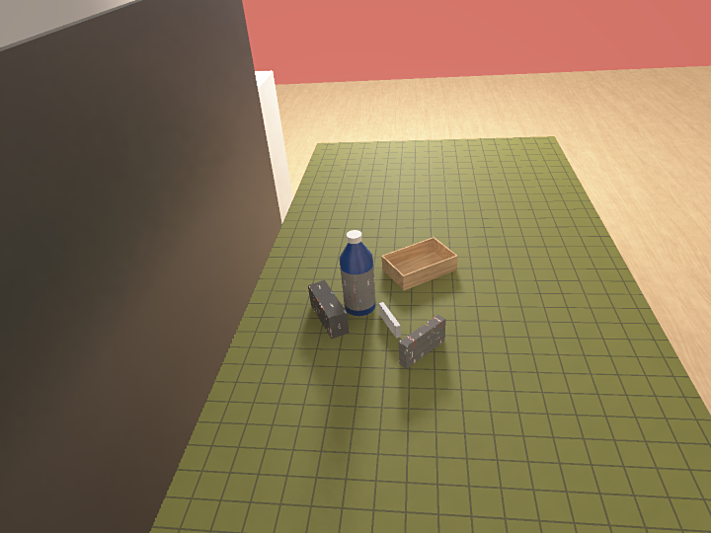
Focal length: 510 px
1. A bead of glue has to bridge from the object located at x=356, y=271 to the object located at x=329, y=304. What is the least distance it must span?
~22 mm
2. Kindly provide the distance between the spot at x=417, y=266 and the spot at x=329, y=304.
~278 mm
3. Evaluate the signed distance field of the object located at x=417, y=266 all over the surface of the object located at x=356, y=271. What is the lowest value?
~72 mm
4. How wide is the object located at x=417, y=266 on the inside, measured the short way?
~90 mm
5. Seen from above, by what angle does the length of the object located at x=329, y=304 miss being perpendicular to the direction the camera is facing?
~66 degrees
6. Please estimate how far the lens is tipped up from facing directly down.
~55 degrees
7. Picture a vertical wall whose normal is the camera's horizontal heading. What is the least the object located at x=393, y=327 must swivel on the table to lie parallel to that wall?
~68 degrees
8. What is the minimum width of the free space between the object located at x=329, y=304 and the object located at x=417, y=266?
~159 mm
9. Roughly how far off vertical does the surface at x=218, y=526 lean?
~90 degrees
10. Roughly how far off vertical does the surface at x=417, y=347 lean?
~0 degrees
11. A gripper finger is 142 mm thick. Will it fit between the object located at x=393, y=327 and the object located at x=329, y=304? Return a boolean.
false
